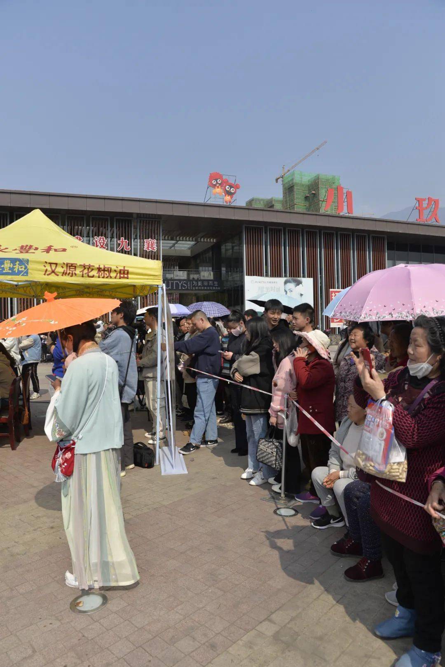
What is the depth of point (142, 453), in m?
5.738
